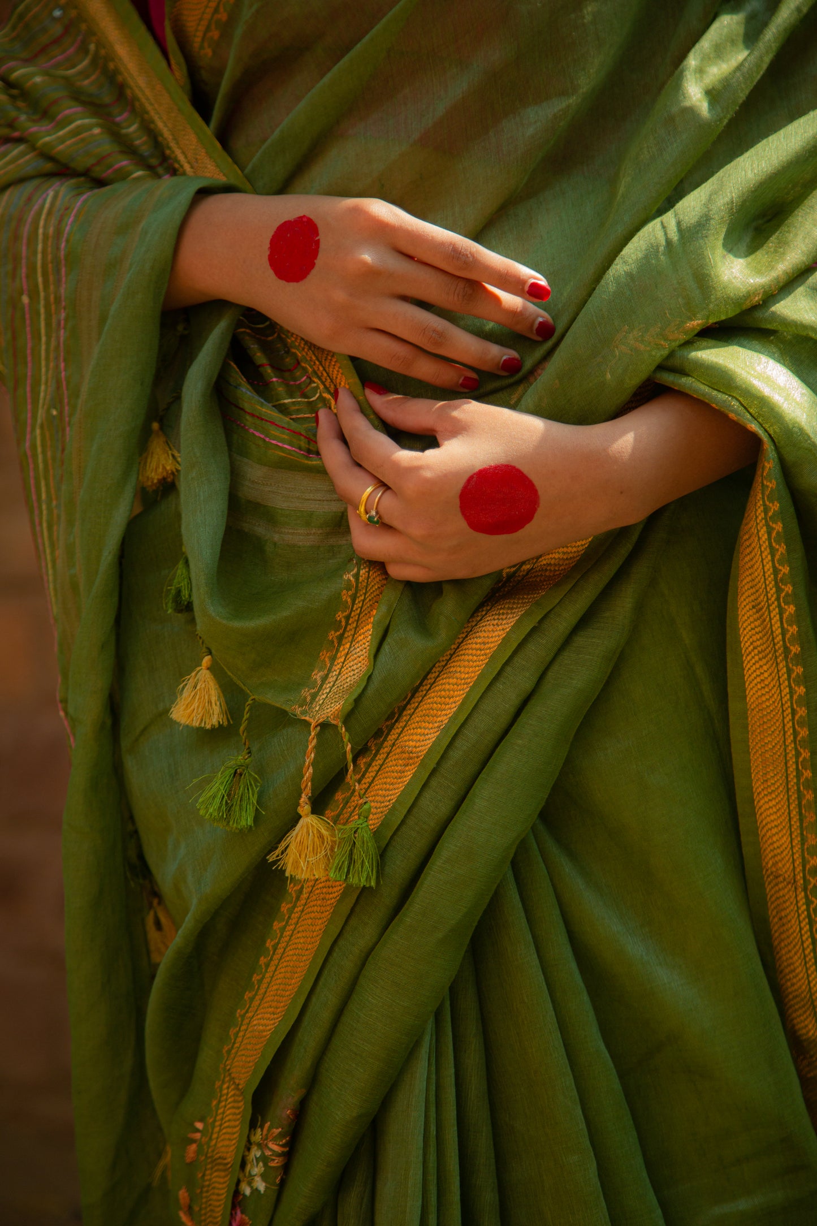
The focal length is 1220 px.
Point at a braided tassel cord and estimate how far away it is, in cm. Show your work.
Position in the image: (355, 836)
Edge pixels: (341, 724), (358, 884)
Size in pixels = sqrt((358 - 341)^2 + (884 - 724)^2) = 161 px
Actual size ≈ 7.6 cm
Distance = focal length * actual size / size in pixels = 1220 * 7.6 / 161 = 57.6 cm
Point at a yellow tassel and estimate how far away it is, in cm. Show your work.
Position in the image: (307, 831)
Edge pixels: (304, 880), (315, 724)
Size in pixels = sqrt((315 - 304)^2 + (880 - 724)^2) = 156 px
Actual size ≈ 7.5 cm
Distance = focal length * actual size / size in pixels = 1220 * 7.5 / 156 = 58.7 cm
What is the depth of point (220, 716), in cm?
62.1
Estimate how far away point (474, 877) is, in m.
0.560
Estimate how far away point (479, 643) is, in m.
0.592
